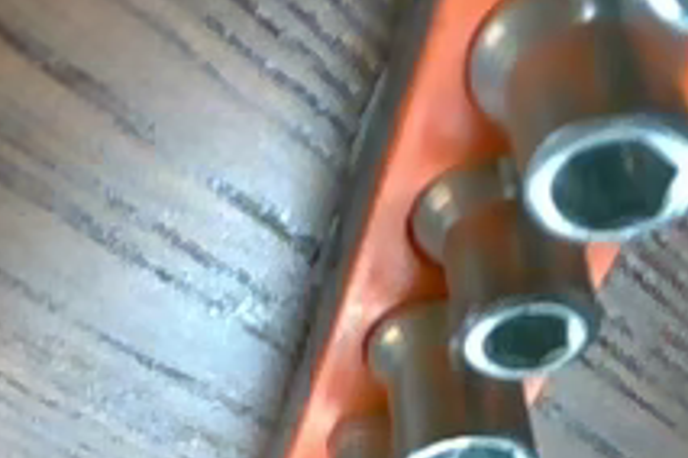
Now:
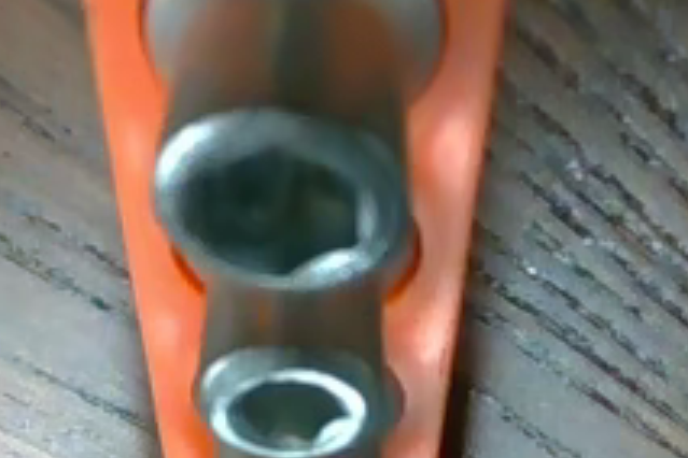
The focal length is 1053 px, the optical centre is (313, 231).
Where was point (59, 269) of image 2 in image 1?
[132, 244]
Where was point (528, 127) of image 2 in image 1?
hidden
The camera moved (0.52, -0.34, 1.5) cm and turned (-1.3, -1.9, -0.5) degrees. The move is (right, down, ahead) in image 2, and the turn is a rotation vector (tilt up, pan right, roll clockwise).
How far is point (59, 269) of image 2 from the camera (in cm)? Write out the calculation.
In image 1: (132, 244)
Lens distortion: small
Without the rotation = (132, 244) rotated by (1.3, 1.9, 0.5) degrees = (168, 219)
Disparity in x = 168 − 59 = 109 px
Pixels from centre = 168 − 313 = -145 px
Depth = (focal length × move right − pixels from centre × move ahead) / disparity = (1053 × 0.52 − (-145) × 1.5) / 109 = (547.56 − (-217.5)) / 109 = 765.06 / 109 = 7.0 cm
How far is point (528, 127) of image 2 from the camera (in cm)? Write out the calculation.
In image 1: hidden, so can't triangulate
Estimated depth ≈ 5.9 cm
